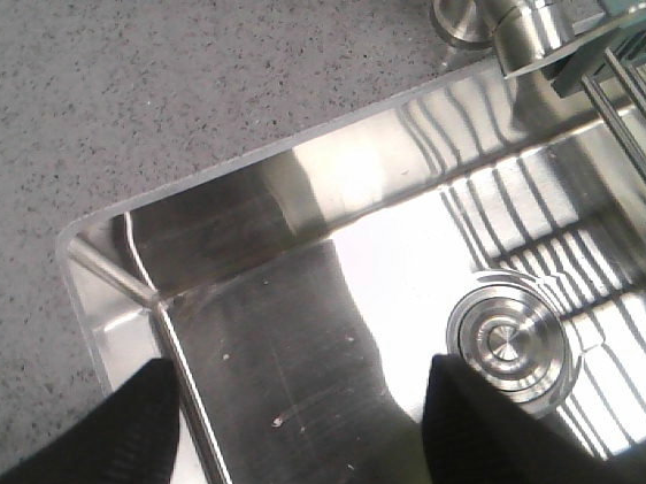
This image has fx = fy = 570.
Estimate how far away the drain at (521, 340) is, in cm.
50.2
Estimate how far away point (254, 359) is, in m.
0.509
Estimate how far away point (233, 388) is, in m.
0.500
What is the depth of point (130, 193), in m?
0.331
